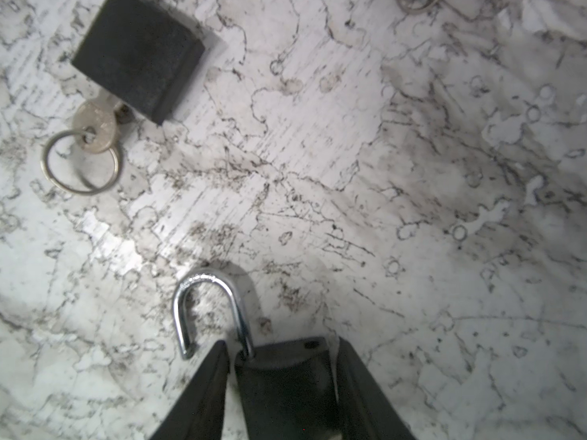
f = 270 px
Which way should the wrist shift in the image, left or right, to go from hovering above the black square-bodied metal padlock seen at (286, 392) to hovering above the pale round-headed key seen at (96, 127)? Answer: Left.
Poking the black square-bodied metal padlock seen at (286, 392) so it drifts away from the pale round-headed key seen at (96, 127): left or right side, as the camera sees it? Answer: Left.
